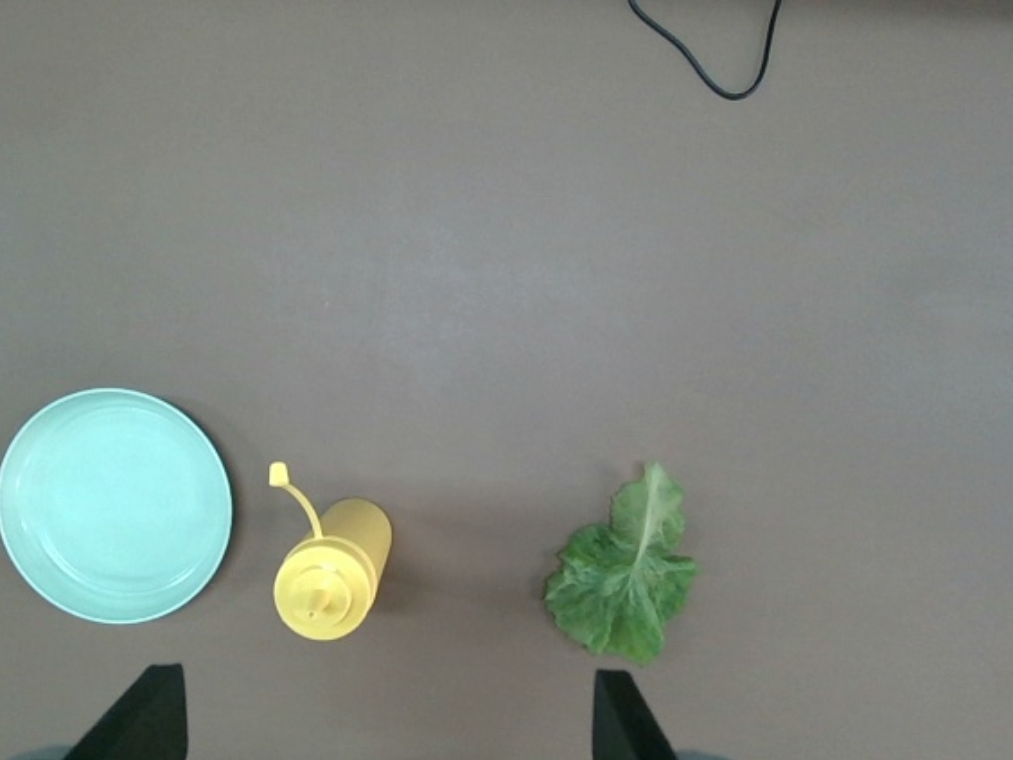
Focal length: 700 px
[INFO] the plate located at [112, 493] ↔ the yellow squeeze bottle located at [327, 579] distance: 10.6 in
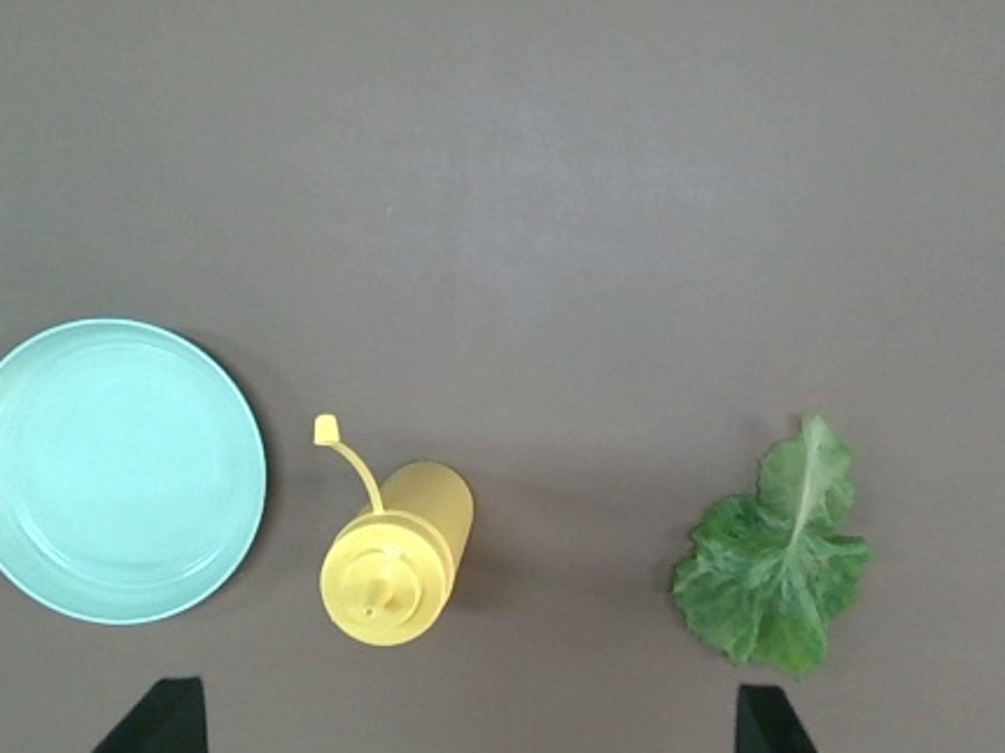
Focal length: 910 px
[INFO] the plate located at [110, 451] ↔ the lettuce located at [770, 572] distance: 17.2 in
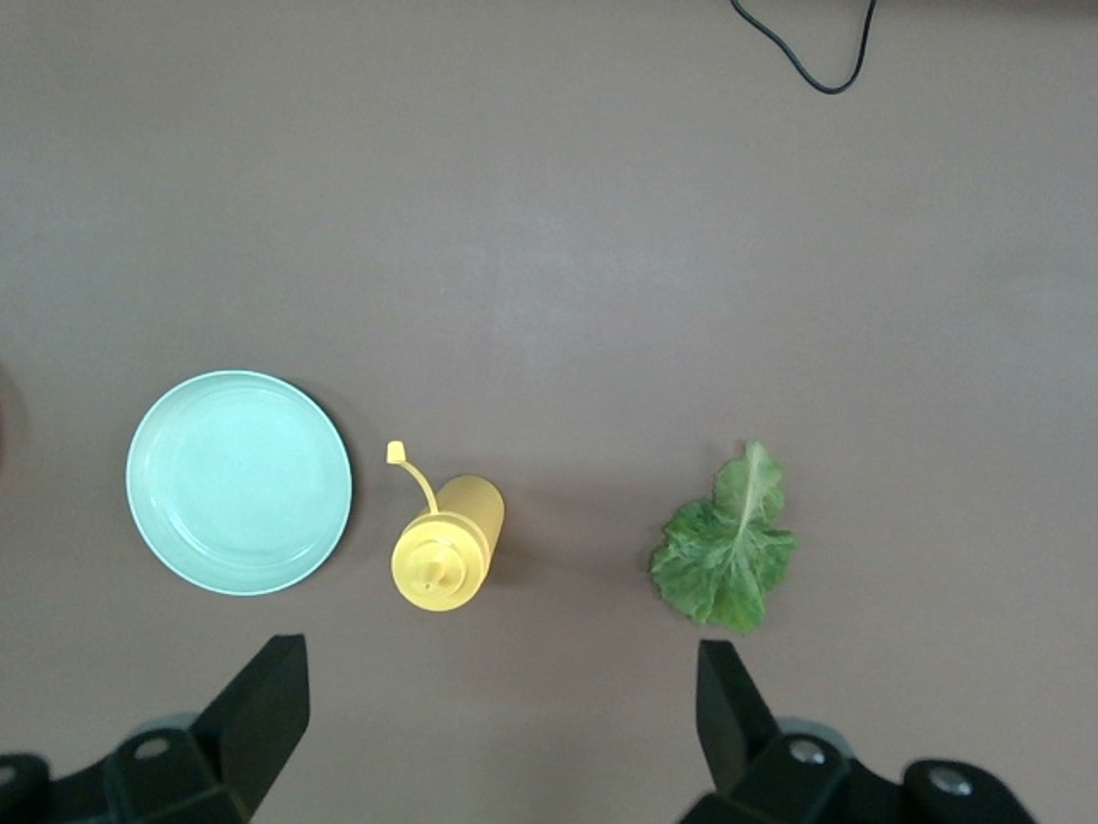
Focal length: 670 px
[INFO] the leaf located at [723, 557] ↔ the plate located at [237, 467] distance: 17.2 in
